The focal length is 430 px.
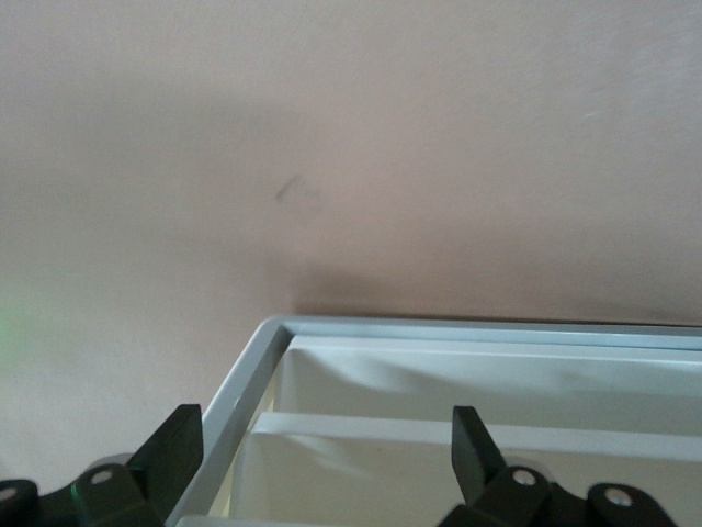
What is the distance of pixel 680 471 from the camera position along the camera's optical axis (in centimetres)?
16.2

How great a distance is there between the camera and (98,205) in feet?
0.84

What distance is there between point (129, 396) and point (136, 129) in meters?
0.20

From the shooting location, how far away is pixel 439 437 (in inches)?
6.84

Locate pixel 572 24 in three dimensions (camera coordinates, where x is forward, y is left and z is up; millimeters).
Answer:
(189, -98, 109)

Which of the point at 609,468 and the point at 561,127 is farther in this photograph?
the point at 561,127

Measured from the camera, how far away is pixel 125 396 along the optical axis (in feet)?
1.03

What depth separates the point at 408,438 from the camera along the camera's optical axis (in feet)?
0.57

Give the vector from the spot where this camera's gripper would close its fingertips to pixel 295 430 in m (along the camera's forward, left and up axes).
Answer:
(0.015, 0.015, -0.006)

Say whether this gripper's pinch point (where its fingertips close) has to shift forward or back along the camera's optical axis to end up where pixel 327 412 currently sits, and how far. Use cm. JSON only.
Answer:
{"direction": "forward", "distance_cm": 9.0}

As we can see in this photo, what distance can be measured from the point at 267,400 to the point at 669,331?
0.22 metres

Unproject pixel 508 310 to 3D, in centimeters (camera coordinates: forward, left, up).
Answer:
(24.9, -9.0, -2.5)

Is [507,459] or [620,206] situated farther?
[620,206]

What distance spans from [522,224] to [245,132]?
0.16 m

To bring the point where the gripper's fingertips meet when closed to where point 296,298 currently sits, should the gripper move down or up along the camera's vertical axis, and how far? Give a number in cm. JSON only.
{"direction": "up", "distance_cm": 4.4}

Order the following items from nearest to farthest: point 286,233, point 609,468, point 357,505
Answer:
point 609,468 → point 357,505 → point 286,233

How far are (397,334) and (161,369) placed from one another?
0.571ft

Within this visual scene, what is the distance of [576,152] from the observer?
8.26 inches

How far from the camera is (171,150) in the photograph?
0.777 feet

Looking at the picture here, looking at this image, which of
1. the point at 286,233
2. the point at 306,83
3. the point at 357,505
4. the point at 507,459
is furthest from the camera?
the point at 286,233

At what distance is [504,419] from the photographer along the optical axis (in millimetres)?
244

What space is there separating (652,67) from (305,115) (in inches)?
6.44

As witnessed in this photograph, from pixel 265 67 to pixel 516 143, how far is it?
0.13 metres

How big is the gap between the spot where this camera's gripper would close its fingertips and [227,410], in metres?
0.05

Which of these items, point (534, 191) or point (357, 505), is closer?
point (357, 505)

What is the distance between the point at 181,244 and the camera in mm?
259

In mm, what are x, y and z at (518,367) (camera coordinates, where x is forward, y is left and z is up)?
(233, -90, -54)
